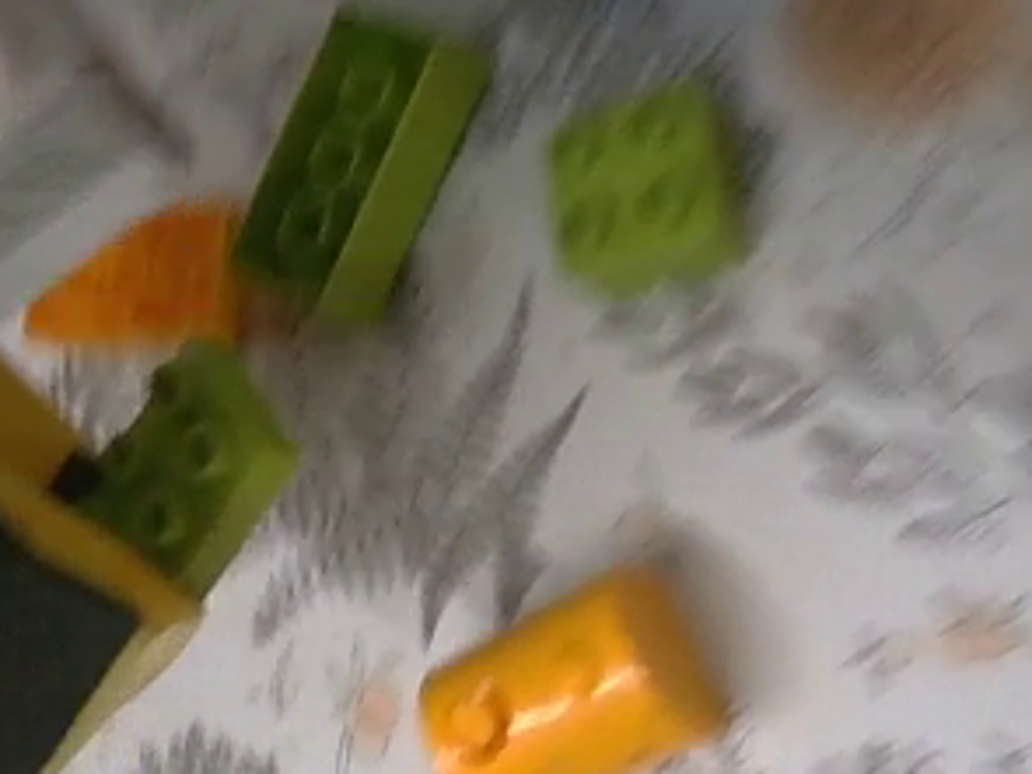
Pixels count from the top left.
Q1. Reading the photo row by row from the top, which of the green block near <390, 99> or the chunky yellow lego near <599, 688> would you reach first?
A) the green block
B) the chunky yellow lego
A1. A

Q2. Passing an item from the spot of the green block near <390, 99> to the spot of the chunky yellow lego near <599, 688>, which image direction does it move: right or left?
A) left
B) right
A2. B

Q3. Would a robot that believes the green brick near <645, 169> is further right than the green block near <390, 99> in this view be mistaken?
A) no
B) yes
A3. A

